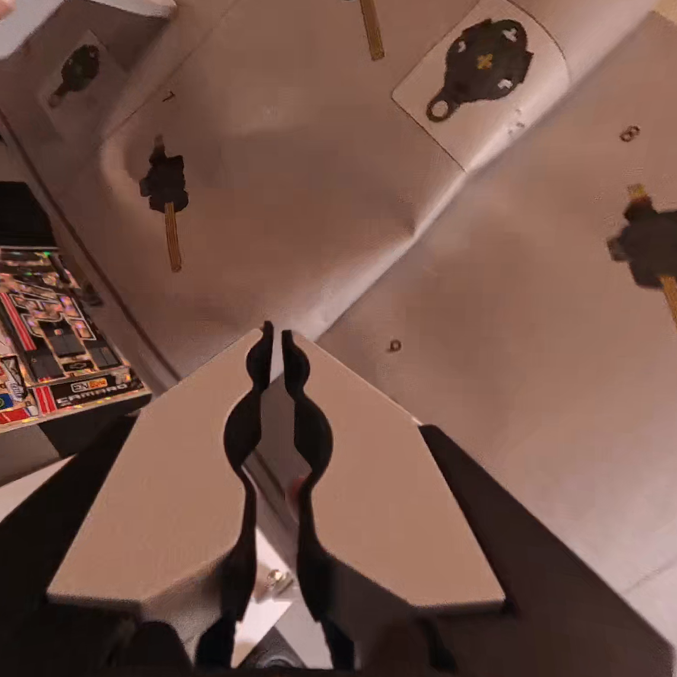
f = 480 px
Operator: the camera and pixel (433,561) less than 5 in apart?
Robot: yep
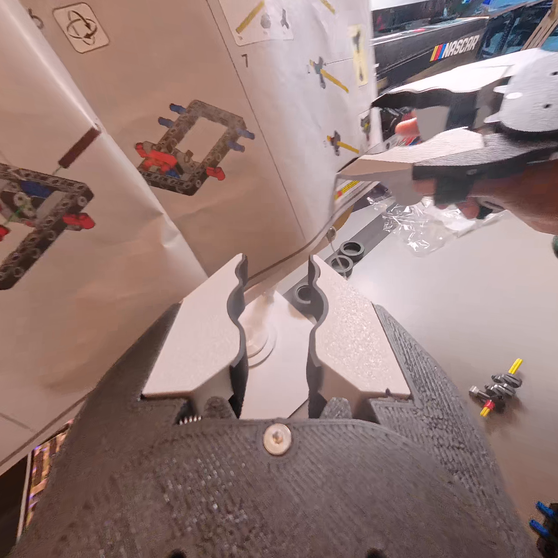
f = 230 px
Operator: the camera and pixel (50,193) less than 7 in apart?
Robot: yep
